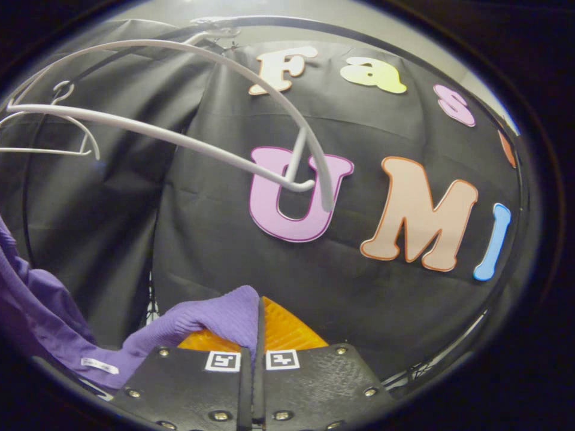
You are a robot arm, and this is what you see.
[INFO] the surface at (289, 345) → the surface at (372, 316) length (cm): 56.8
[INFO] distance from camera to the surface at (372, 316) (cm): 48.2
[INFO] camera-to-surface at (289, 345) distance (cm): 7.4
[INFO] distance camera to the surface at (259, 82) (cm): 12.3
[INFO] the surface at (336, 114) z distance from camera (cm): 49.2
